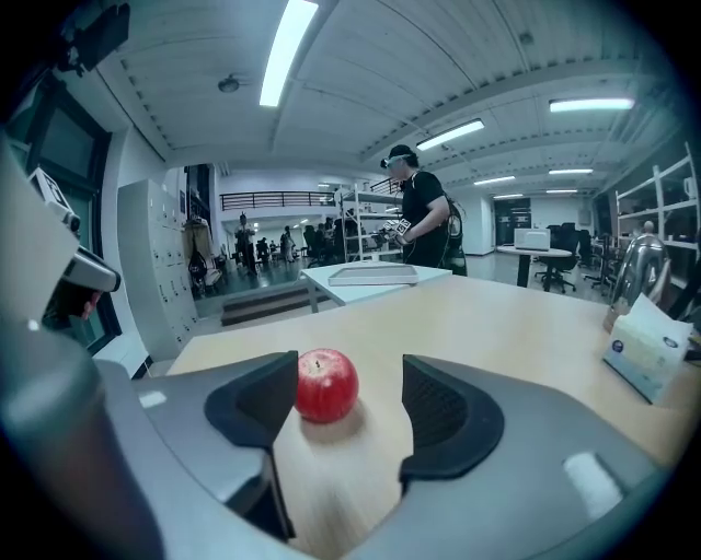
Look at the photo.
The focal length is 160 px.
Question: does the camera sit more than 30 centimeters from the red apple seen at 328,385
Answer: no

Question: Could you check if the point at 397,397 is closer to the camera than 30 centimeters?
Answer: yes

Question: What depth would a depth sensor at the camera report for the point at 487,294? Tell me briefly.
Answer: Around 42.8 centimeters.

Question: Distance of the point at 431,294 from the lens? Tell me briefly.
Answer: 49.9 centimeters, roughly.

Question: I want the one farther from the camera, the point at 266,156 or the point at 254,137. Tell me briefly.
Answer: The point at 266,156 sits farther back.

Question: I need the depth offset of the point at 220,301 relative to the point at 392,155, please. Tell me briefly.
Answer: Depth difference is 120.3 centimeters.

